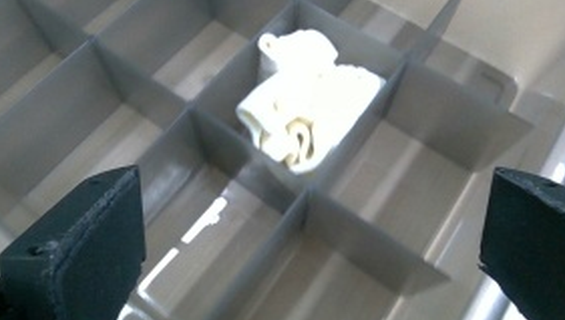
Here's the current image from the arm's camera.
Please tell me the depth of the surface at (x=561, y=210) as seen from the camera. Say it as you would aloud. seven centimetres
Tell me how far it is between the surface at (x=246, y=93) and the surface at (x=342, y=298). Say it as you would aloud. eleven centimetres
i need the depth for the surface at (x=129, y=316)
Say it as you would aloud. nineteen centimetres
